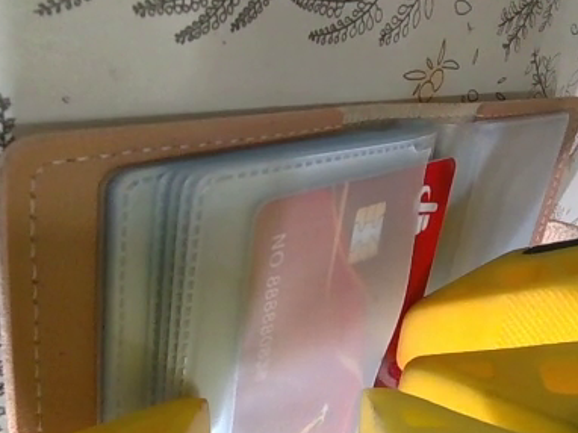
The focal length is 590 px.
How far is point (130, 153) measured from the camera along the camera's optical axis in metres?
0.08

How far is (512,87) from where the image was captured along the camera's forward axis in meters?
0.15

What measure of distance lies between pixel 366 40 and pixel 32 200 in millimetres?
65

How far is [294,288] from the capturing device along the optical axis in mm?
98

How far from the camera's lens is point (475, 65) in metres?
0.14

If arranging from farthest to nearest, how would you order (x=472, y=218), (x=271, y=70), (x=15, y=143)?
(x=472, y=218)
(x=271, y=70)
(x=15, y=143)

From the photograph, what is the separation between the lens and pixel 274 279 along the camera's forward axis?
0.09 m

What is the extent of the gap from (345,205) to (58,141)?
0.05 m

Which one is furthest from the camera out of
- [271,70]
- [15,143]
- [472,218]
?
[472,218]

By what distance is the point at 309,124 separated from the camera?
0.327ft

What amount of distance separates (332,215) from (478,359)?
35 millimetres

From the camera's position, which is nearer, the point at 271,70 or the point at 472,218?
the point at 271,70

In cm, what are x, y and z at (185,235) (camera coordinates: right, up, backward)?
(-1.4, -0.3, -8.0)

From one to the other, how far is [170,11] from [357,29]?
3.9cm

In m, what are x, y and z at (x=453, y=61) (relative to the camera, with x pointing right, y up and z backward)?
(0.035, 0.034, -0.128)

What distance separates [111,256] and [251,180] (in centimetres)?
2.2

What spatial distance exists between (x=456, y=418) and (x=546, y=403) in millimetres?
16

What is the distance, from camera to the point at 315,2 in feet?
0.31

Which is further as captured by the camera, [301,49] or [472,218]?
[472,218]

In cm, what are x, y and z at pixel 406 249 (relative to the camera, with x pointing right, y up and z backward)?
(2.3, -0.6, -11.7)

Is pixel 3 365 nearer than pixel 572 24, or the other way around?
pixel 3 365

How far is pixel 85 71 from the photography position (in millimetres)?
71

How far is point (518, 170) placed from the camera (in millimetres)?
154
